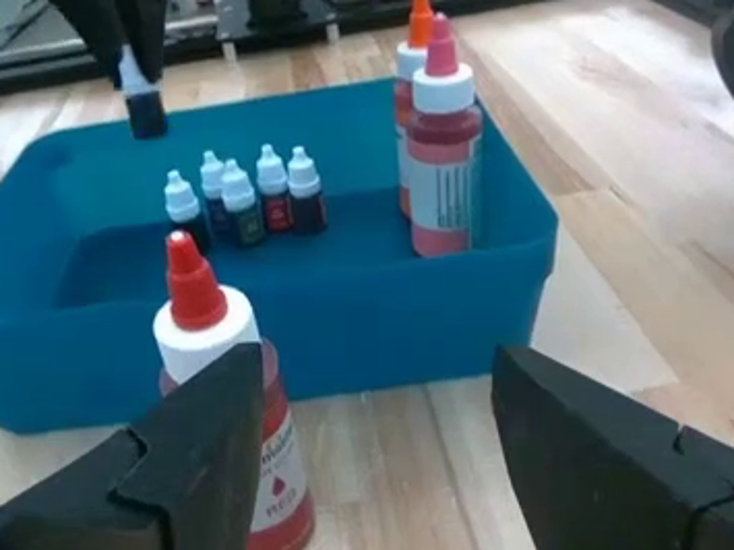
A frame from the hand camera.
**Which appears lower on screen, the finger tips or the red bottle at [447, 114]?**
the finger tips

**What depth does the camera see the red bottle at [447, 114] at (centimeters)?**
approx. 29.9 centimetres

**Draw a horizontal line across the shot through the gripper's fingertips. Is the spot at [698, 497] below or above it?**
below

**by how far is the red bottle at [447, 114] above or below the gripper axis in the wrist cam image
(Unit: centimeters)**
0.7 centimetres up

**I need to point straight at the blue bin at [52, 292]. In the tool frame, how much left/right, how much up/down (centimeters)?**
15.5 centimetres to the left; 9.5 centimetres down

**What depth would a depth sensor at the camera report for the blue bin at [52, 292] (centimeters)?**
approx. 36.8 centimetres

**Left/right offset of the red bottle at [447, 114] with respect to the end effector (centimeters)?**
4.8 centimetres to the right

